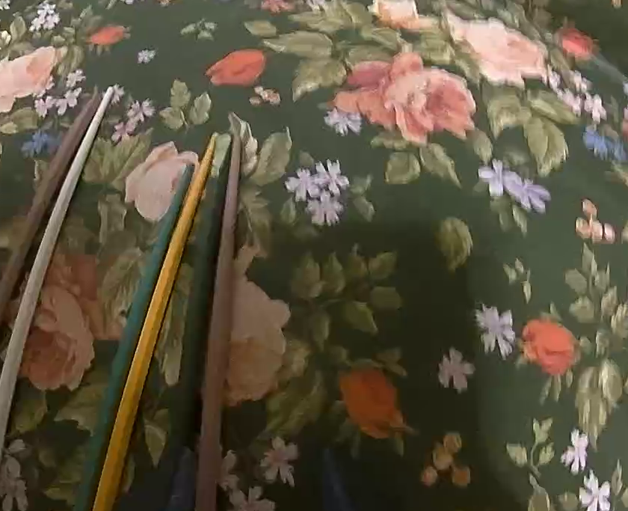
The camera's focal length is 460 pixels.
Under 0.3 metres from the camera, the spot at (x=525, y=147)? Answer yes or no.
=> yes
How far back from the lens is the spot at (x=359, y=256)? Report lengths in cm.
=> 14.7 centimetres
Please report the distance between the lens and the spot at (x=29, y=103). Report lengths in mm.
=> 203 millimetres
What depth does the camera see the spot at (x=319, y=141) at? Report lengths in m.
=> 0.176 metres
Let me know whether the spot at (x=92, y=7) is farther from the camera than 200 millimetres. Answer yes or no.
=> yes
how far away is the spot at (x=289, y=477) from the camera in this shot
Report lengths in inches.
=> 4.7 inches
